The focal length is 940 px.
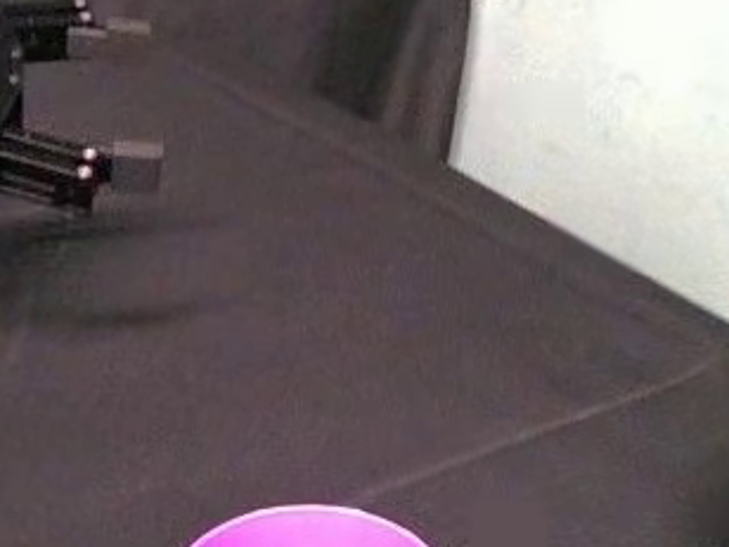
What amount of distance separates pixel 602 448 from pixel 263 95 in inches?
17.30

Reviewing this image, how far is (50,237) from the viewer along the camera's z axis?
47.8 cm

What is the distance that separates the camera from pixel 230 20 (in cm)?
86.9

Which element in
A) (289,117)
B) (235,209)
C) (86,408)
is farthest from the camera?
(289,117)

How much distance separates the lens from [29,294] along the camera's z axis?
1.387ft

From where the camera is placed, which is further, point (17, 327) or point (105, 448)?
point (17, 327)

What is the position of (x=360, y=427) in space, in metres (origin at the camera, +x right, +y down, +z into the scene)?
(-0.002, 0.060, 0.362)

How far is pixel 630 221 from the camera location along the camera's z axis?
2.860ft

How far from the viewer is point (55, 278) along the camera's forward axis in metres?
0.44

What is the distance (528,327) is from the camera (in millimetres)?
447

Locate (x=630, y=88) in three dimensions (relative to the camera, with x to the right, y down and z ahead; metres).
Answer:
(0.223, -0.154, 0.852)

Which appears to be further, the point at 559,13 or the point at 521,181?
the point at 521,181

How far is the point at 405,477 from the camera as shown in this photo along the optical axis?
1.110 ft

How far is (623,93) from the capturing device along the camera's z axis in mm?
860

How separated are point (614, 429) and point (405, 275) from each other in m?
0.14

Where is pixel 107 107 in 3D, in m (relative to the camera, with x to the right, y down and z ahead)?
(-0.184, -0.118, 0.668)

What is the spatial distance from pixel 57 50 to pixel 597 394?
10.49 inches

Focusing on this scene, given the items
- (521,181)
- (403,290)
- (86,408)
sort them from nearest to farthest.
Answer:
(86,408), (403,290), (521,181)

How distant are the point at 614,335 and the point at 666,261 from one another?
0.42 m

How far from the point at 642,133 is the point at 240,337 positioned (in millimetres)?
542

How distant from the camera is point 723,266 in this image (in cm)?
79.8

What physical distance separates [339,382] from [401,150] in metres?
0.29

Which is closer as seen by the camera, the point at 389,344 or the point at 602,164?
the point at 389,344
